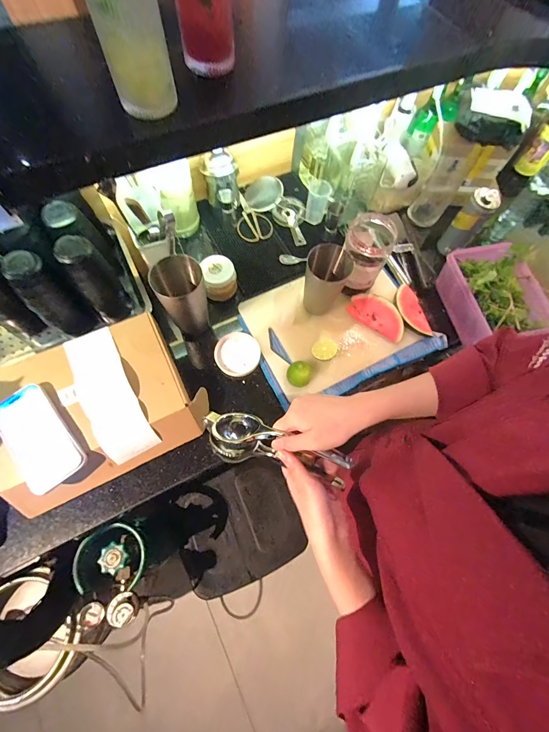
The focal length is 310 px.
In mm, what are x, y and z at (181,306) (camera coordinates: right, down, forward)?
(-155, -99, 510)

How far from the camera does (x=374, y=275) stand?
0.624 meters

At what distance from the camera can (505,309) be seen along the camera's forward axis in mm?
617

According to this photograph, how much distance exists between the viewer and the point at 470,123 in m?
0.658

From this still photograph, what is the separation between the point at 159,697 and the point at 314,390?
140.3 centimetres

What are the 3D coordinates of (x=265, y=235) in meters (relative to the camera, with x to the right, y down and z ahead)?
(-0.022, -0.319, 0.746)

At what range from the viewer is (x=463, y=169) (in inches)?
29.68

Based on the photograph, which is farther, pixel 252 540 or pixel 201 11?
pixel 252 540

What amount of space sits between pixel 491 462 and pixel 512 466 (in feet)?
0.065

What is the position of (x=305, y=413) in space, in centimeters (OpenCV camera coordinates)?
(3.8, 5.8, 37.2)

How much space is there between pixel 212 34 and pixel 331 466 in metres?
0.574

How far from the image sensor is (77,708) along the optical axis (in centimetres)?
106.7

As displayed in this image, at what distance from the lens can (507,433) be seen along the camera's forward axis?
0.244 meters

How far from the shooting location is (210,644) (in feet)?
4.223

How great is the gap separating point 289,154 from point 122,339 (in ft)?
2.155

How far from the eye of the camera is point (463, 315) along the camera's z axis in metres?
0.670

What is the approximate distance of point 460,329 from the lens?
0.674 metres

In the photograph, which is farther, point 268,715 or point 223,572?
point 268,715

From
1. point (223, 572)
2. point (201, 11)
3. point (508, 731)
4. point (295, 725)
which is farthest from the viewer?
point (295, 725)

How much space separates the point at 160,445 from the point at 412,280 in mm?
646

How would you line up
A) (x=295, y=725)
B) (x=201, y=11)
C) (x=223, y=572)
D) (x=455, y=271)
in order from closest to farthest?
(x=201, y=11)
(x=455, y=271)
(x=223, y=572)
(x=295, y=725)

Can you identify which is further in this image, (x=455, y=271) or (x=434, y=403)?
(x=455, y=271)

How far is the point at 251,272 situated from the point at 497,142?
631 millimetres
